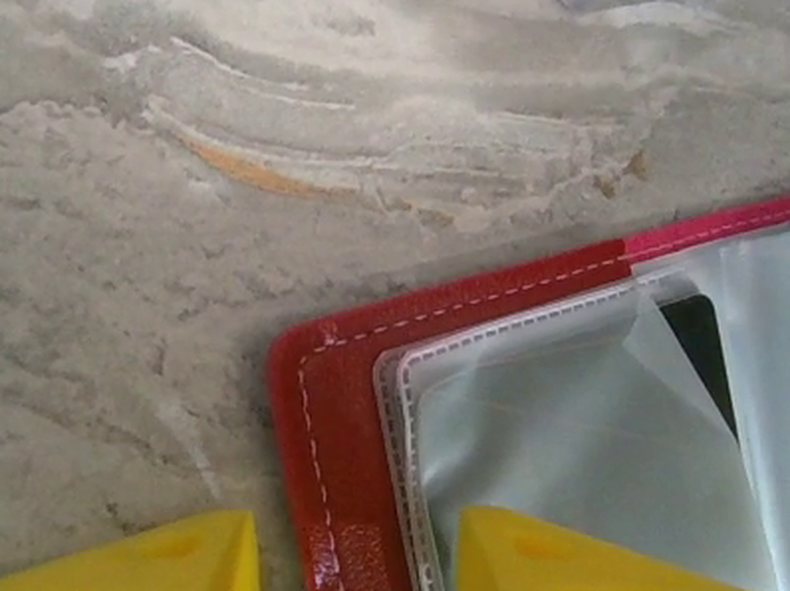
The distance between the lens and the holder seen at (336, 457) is 9.5 cm.
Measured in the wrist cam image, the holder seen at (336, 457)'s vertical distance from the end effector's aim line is 0.9 cm up.
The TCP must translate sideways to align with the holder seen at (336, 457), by 0.2 cm to the left.
